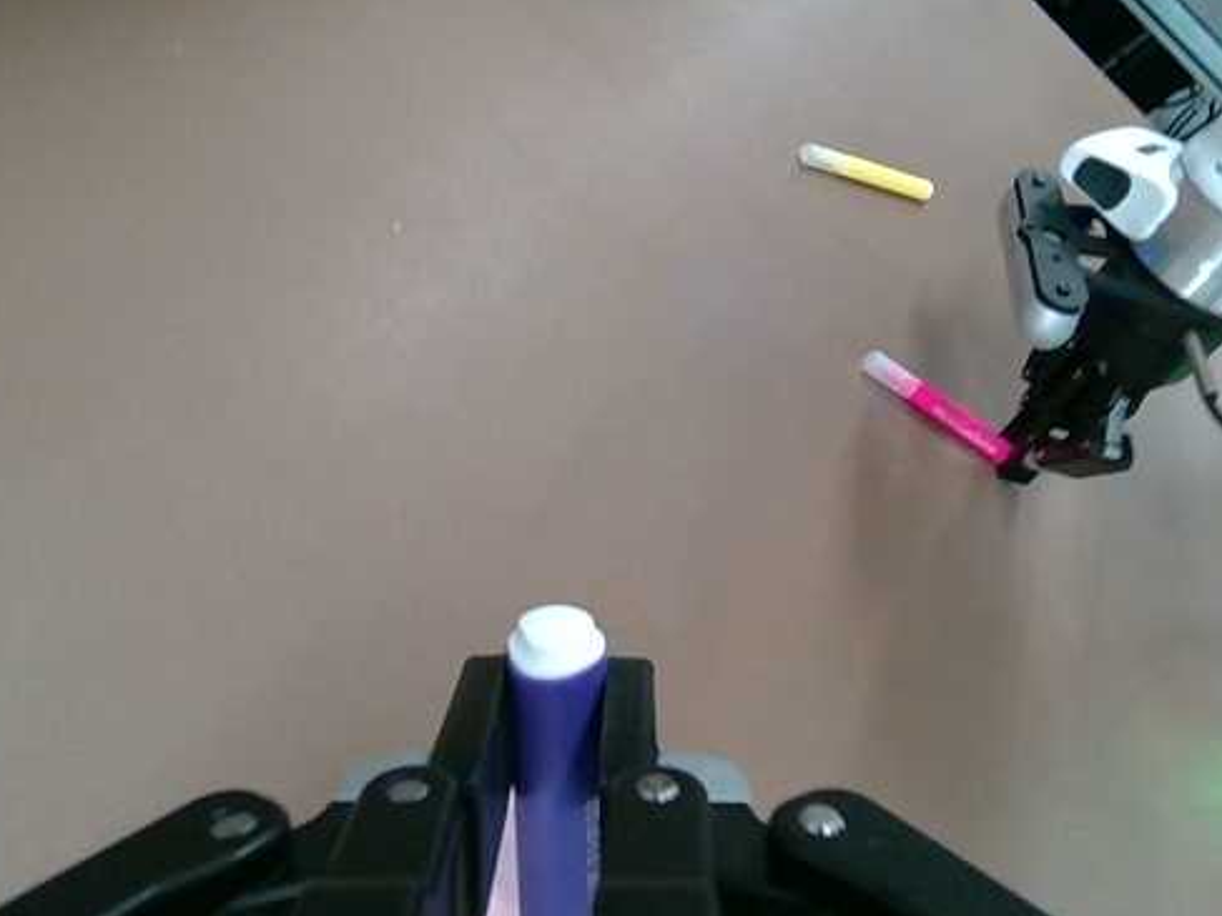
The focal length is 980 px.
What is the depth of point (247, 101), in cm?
46.6
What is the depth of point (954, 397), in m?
0.657
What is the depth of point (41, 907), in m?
0.096
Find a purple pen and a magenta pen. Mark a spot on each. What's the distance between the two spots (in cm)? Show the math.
Purple pen: at (553, 651), depth ~ 14.8 cm
Magenta pen: at (927, 400), depth ~ 62.3 cm
Gap in the image plane ~ 21.0 cm
Depth gap = 62.3 - 14.8 = 47.5 cm
Distance = sqrt(gap in the image plane**2 + depth gap**2) = sqrt(21.0**2 + 47.5**2) = 51.9 cm
